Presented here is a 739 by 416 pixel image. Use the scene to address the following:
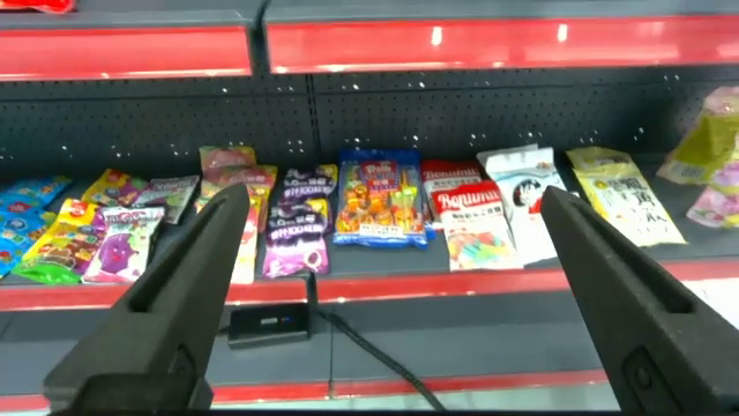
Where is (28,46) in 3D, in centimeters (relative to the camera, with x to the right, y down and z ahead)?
(-29.5, -14.7, 32.3)

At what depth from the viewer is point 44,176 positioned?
30.99 inches

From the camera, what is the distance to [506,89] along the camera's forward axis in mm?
699

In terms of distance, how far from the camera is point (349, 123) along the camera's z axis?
2.411 ft

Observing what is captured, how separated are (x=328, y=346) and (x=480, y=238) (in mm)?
499

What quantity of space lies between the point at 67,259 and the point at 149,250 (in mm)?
147

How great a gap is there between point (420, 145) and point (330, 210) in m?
0.241

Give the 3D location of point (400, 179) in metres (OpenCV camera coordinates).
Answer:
(0.058, -0.069, 0.721)

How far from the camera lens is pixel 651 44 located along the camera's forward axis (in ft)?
1.089

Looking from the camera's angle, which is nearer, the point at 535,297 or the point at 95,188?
the point at 95,188

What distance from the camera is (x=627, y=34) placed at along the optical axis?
0.327m

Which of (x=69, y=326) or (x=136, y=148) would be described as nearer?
(x=136, y=148)

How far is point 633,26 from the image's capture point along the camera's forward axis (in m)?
0.325

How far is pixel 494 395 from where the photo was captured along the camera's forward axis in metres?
0.958

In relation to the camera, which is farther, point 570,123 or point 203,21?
point 570,123

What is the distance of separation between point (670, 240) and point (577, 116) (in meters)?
0.285

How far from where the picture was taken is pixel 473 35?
0.322m

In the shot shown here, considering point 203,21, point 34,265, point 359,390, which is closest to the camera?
point 203,21

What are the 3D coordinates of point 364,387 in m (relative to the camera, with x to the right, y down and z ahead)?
(-0.013, 0.406, 0.893)

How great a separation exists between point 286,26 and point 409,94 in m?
0.412

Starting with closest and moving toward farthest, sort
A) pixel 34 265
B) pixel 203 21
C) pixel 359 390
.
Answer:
pixel 203 21 < pixel 34 265 < pixel 359 390

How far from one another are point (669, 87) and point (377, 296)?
68.5cm

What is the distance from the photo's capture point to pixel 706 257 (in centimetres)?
65.7
